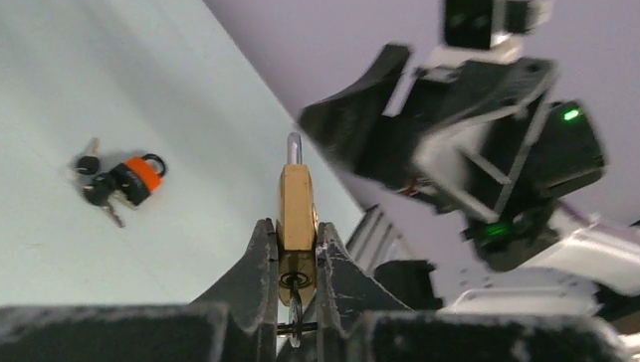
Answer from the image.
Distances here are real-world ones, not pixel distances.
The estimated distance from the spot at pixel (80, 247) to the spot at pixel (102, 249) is 2.0 cm.
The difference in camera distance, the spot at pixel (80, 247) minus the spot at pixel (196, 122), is -20.5 cm.
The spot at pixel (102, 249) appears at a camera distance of 39.7 cm.
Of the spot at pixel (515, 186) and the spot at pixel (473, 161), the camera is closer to the spot at pixel (473, 161).
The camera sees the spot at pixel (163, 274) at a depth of 43.3 cm.
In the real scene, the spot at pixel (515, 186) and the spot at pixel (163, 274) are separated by 34.0 cm, point to point.
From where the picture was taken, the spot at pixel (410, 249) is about 87.1 cm away.
